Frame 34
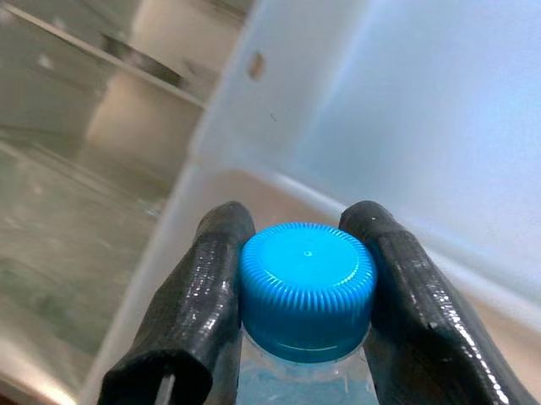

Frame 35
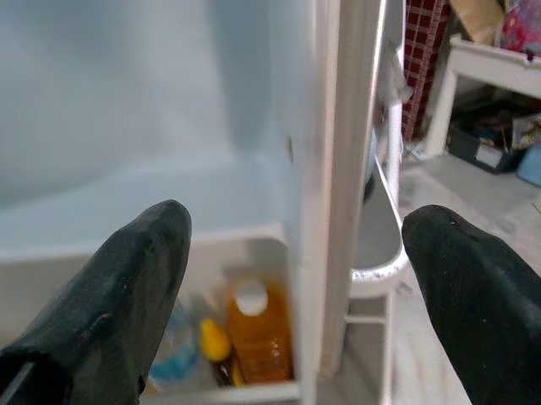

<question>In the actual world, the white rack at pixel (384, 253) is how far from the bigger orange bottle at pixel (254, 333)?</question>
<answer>Approximately 0.199 metres.</answer>
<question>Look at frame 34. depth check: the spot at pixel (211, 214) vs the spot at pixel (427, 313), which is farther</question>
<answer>The spot at pixel (211, 214).</answer>
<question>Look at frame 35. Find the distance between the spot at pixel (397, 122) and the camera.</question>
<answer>Approximately 0.578 metres.</answer>
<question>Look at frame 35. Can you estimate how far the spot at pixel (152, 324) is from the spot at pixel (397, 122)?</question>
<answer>Approximately 0.584 metres.</answer>
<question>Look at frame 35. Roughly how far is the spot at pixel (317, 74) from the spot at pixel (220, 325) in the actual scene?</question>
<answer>Approximately 0.305 metres.</answer>
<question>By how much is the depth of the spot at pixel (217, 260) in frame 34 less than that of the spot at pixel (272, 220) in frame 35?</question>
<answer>0.112 metres.</answer>
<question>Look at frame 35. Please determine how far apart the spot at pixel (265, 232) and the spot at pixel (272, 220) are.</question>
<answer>Approximately 0.009 metres.</answer>
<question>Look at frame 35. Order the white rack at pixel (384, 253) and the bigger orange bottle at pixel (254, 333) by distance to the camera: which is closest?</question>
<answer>The bigger orange bottle.</answer>
